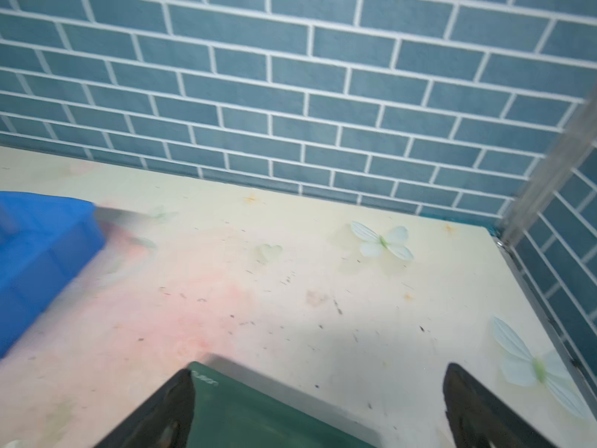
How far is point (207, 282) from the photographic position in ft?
1.117

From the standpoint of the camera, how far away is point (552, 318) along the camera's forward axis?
0.391m

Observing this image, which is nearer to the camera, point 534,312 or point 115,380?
point 115,380

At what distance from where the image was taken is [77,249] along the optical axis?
323 millimetres

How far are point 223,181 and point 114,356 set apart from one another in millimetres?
358

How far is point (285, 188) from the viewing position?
0.534 meters

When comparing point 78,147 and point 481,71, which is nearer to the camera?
point 481,71

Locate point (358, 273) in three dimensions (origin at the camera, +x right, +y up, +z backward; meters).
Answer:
(0.090, -0.069, -0.372)

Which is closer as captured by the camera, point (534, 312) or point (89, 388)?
point (89, 388)

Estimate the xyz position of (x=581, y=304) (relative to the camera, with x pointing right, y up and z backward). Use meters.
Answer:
(0.418, -0.110, -0.350)

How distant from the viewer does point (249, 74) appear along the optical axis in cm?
41.6

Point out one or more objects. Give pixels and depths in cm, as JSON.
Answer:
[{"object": "case", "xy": [261, 415], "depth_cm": 21.7}]

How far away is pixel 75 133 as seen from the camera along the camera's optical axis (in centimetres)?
52.7

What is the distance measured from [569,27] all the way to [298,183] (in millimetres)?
444

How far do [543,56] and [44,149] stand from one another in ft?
2.996

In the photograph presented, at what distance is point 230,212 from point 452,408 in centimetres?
41.5

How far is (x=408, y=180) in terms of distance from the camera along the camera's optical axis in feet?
1.573

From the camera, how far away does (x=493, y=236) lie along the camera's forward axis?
19.59 inches
